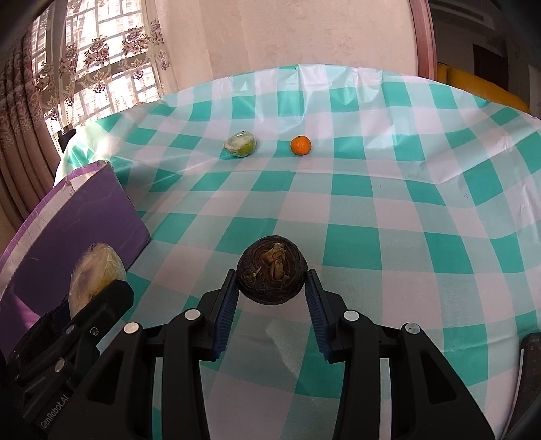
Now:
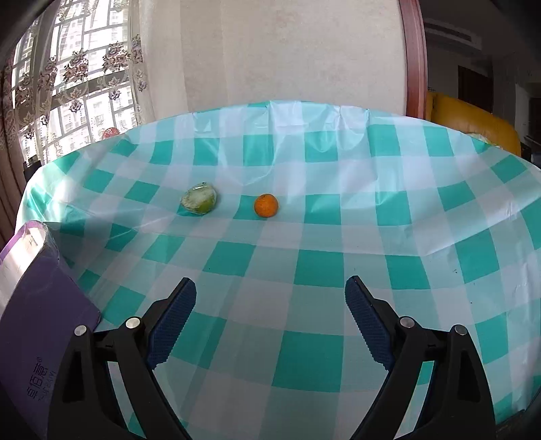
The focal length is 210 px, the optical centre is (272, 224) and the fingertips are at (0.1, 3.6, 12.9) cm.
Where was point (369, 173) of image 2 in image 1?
[386, 120]
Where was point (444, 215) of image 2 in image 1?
[452, 152]
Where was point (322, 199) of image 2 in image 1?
[348, 141]
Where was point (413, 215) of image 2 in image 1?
[426, 153]
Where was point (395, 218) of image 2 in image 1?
[411, 156]
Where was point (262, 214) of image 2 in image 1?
[298, 151]
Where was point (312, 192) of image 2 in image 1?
[339, 135]
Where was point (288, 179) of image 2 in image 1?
[318, 126]
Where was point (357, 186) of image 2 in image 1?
[377, 130]
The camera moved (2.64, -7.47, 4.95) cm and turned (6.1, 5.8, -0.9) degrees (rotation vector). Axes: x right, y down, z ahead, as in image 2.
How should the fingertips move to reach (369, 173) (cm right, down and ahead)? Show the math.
Match in image 1: (386, 120)
Lens distortion: too large to triangulate
Depth by eye ~ 30.3 cm
Right of the camera ~ 15.6 cm
Down from the camera ~ -8.1 cm
Offset = (right, down, depth) - fingertips = (15.6, -8.1, 30.3) - (0.1, 3.6, 12.9) = (15.5, -11.7, 17.4) cm
Is that point where the fingertips would close? no
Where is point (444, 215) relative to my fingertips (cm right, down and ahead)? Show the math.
Match in image 1: (452, 152)
Lens distortion: too large to triangulate
Depth by eye ~ 22.1 cm
Right of the camera ~ 24.4 cm
Down from the camera ~ -1.2 cm
Offset = (right, down, depth) - fingertips = (24.4, -1.2, 22.1) - (0.1, 3.6, 12.9) = (24.3, -4.8, 9.2) cm
Is that point where the fingertips would close? no
